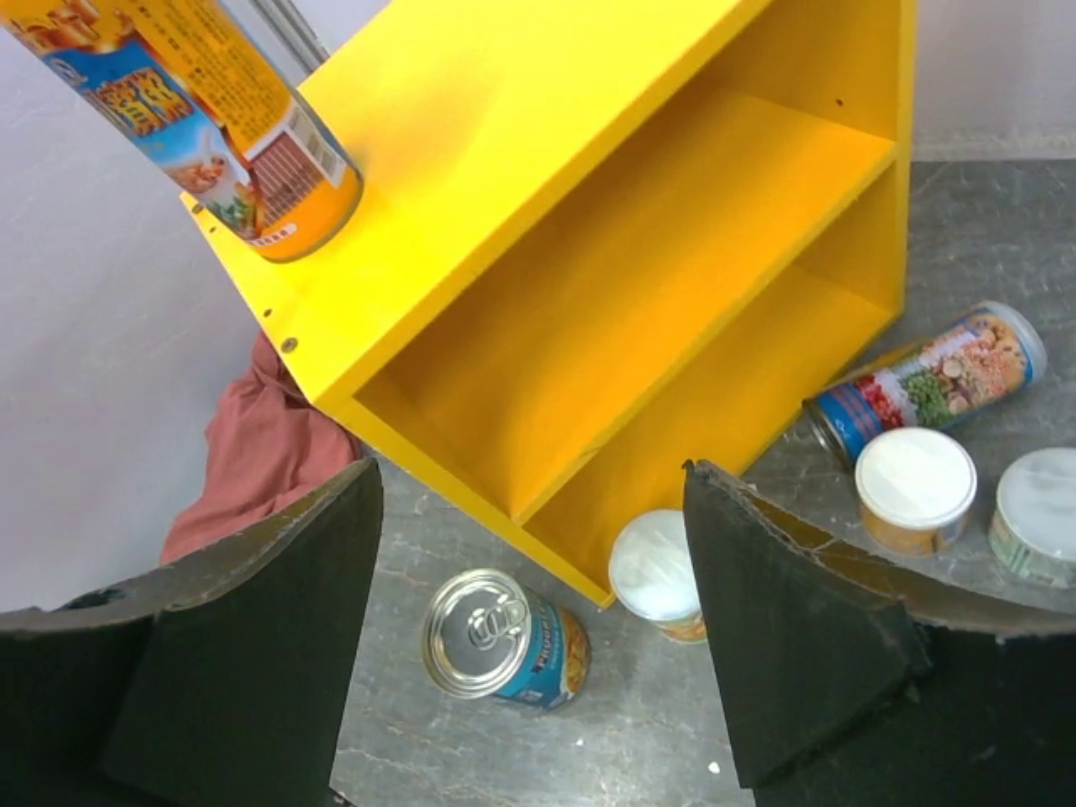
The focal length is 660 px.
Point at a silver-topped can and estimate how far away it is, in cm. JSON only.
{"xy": [498, 639], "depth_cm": 43.3}
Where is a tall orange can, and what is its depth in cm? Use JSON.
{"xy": [170, 68], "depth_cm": 23.8}
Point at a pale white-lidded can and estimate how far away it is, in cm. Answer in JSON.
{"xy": [917, 479], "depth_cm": 40.3}
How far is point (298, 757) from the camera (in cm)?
9.7
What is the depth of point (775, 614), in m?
0.093
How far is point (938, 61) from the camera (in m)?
0.532
